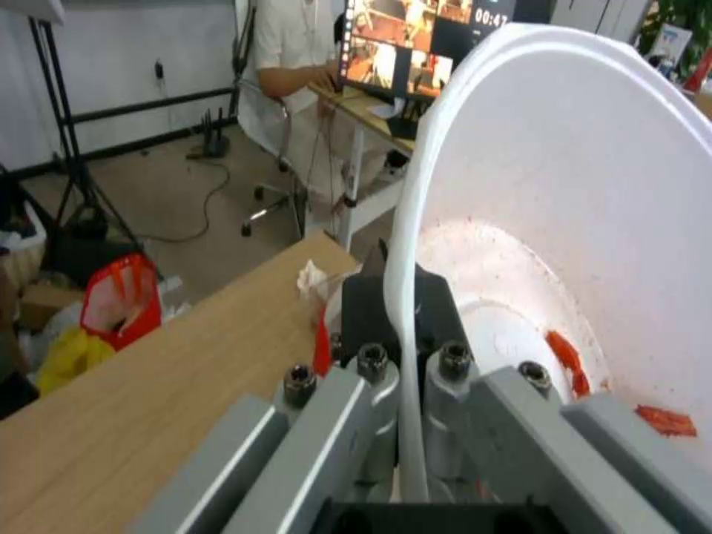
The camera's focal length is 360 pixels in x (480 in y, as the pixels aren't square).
Pixel 492,291 — depth? I need it in centimetres. Answer: Looks like 21.4 cm.
The bowl at pixel 579,223 — depth? I need it in centimetres. Answer: Looks like 22.0 cm.
Pixel 198,212 — depth? I need it in centimetres. Answer: Looks like 229.9 cm.
Pixel 100,44 — depth? I need it in centimetres. Answer: Looks like 226.1 cm.
Pixel 686,300 — depth? I need it in centimetres. Answer: Looks like 19.1 cm.
Pixel 577,216 — depth? I need it in centimetres. Answer: Looks like 21.9 cm.
